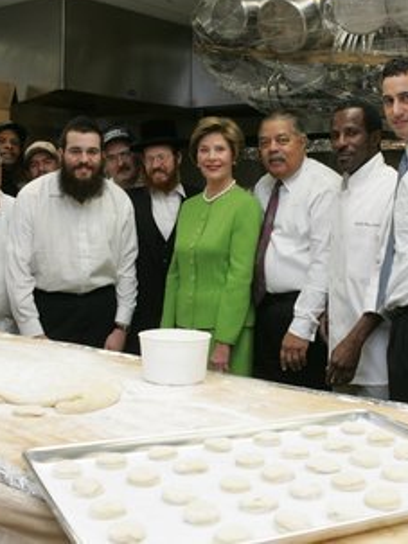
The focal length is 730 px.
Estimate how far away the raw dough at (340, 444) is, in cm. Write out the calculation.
Endpoints: (322, 445), (354, 445)
Physical span ≈ 4.7 cm
Span in pixels = 354 − 322 = 32 px
Distance from the camera = focal length × physical span / span in pixels = 730 × 4.7 / 32 = 107.2 cm
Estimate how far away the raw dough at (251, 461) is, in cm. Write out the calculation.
Endpoints: (234, 460), (264, 460)
Physical span ≈ 4.0 cm
Span in pixels = 264 − 234 = 30 px
Distance from the camera = focal length × physical span / span in pixels = 730 × 4.0 / 30 = 97.3 cm
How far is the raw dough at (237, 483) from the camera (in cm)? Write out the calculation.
Endpoints: (219, 482), (251, 485)
Physical span ≈ 4.1 cm
Span in pixels = √((251 − 219)² + (485 − 482)²) = 32 px
Distance from the camera = focal length × physical span / span in pixels = 730 × 4.1 / 32 = 93.5 cm
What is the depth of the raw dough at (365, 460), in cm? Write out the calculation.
Endpoints: (349, 459), (381, 460)
Physical span ≈ 4.5 cm
Span in pixels = √((381 − 349)² + (460 − 459)²) = 32 px
Distance from the camera = focal length × physical span / span in pixels = 730 × 4.5 / 32 = 102.7 cm
